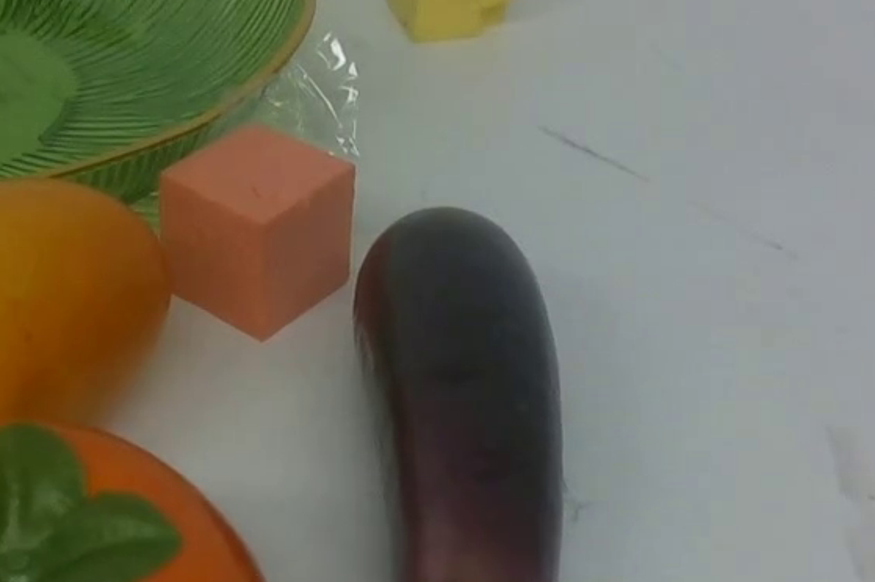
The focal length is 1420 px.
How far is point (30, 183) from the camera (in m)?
0.32
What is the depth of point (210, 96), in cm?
42.5
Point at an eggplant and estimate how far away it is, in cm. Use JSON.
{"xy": [456, 343], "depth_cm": 29.8}
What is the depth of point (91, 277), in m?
0.30
